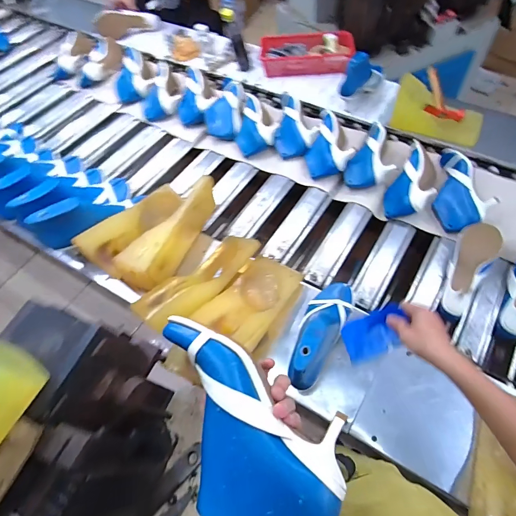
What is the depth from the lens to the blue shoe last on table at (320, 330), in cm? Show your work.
Opposite edges: (342, 283), (294, 387)
Actual span across the view ~ 24.4 cm
Span in pixels = sqrt((342 - 294)**2 + (387 - 283)**2) = 115 px
Focal length ~ 330 px
Distance = focal length * actual span / span in pixels = 330 * 24.4 / 115 = 70.0 cm
